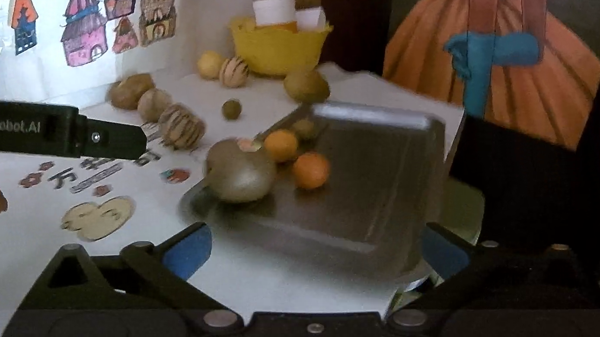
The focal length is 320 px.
(1) If the striped melon-like fruit @ (183,129) stays put, which way does the small orange @ (311,168) go to reach it, right or left?
Solution: left
(2) Is the sticker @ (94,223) supposed to come closer to the camera or go farther from the camera to get to the striped melon-like fruit @ (183,129)?
Solution: farther
(3) Relative to the sticker, is the striped melon-like fruit @ (183,129) up or down in the image?
Solution: up
(4) in the frame, does the tray @ (361,224) sit left or right of the sticker?
Solution: right
(5) In the robot's view, is the small orange @ (311,168) wider than 5.3 cm?
Solution: nope
(6) Image-space vertical direction needed to move the tray @ (361,224) onto the striped melon-like fruit @ (183,129): up or down?
Solution: up
(7) Image-space vertical direction needed to move the small orange @ (311,168) onto the sticker: up or down?
Solution: down
